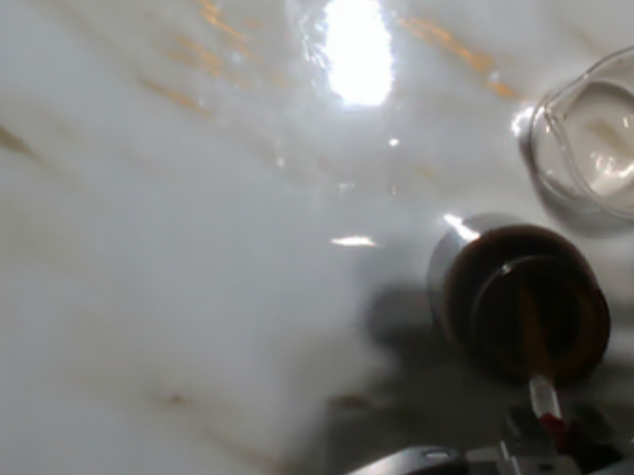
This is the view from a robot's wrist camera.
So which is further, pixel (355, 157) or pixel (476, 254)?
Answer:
That's pixel (355, 157).
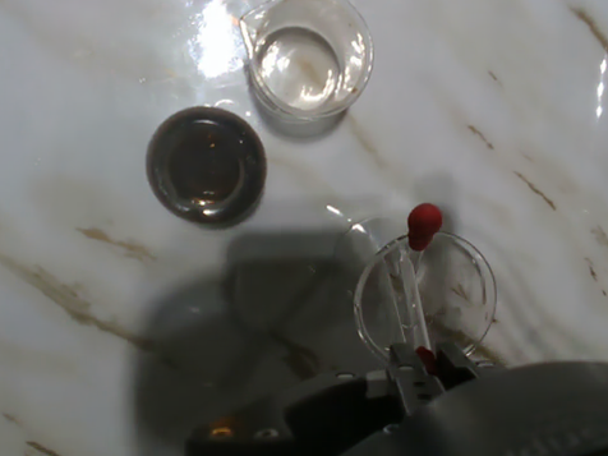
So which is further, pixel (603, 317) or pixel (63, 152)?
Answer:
That's pixel (603, 317).
